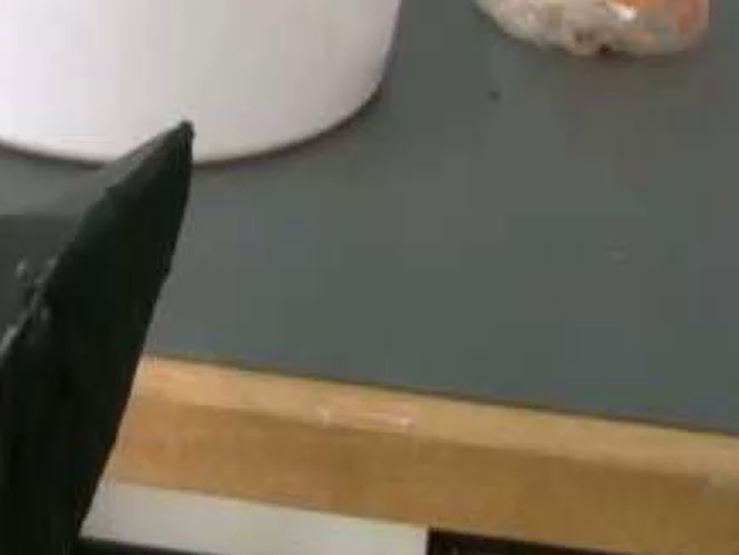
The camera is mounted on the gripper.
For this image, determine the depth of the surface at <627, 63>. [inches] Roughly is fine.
I'd say 15 inches.
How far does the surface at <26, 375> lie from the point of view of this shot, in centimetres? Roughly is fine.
9 centimetres or so.
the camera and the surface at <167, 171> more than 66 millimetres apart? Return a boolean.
true
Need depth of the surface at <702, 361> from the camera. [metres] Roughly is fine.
The depth is 0.22 metres.
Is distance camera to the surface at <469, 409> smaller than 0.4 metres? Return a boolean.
true
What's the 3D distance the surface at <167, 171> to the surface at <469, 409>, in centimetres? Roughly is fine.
I get 11 centimetres.
